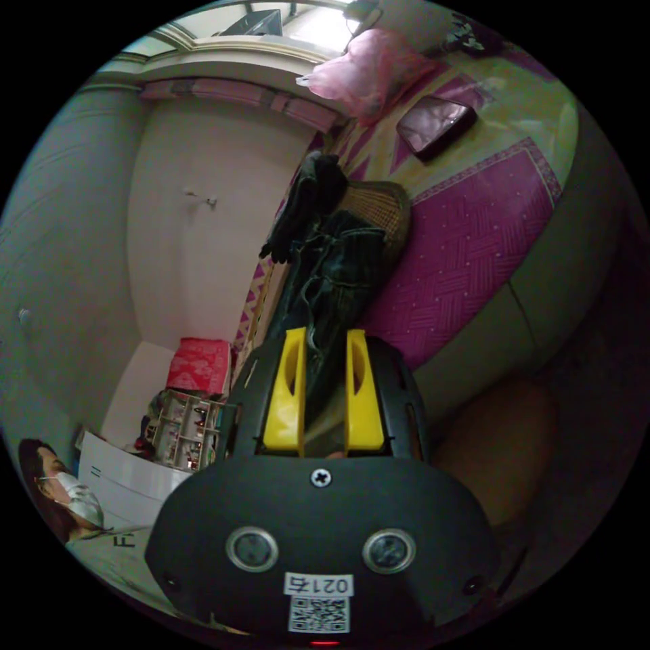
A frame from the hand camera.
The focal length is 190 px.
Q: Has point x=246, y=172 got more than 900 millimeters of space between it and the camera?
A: Yes
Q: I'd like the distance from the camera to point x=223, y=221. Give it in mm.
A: 2383 millimeters
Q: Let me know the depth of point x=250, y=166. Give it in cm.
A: 187.5 centimeters
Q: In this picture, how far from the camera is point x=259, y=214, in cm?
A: 240.8 centimeters
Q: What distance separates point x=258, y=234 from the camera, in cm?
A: 262.3 centimeters
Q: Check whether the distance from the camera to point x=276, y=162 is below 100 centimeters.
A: No
